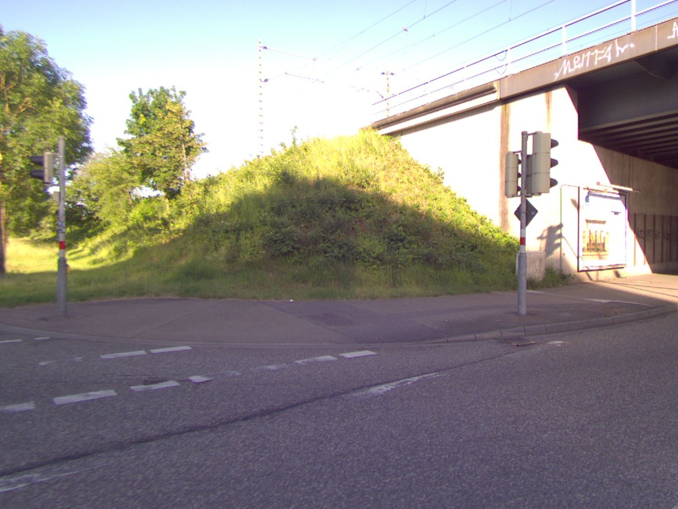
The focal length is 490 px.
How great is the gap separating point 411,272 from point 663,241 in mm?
13950

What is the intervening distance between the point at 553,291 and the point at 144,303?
10174mm

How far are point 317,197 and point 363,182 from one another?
2.09m

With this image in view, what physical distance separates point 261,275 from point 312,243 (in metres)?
2.02

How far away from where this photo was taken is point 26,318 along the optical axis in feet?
32.1

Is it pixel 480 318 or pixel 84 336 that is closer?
pixel 84 336

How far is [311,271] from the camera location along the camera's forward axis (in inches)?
541

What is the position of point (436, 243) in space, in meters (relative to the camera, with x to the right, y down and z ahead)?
(3.06, -0.33, 15.19)

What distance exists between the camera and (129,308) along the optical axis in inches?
424

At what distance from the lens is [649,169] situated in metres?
19.5

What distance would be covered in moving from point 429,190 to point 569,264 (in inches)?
225

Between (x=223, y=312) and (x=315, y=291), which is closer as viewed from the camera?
(x=223, y=312)

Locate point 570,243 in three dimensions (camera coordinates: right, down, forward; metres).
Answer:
(7.39, -0.35, 15.40)

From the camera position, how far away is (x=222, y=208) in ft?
69.2

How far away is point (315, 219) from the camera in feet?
53.9

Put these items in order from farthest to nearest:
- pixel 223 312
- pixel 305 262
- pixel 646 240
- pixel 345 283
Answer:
pixel 646 240 > pixel 305 262 > pixel 345 283 > pixel 223 312

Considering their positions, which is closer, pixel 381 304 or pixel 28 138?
pixel 381 304

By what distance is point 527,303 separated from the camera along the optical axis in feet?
35.4

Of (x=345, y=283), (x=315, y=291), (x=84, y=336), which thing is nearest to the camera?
(x=84, y=336)

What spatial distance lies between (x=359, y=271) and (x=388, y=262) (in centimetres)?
84

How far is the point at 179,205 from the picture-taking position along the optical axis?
2888 centimetres

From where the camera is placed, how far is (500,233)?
1705cm

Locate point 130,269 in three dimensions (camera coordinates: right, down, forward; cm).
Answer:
(-721, 48, 1744)
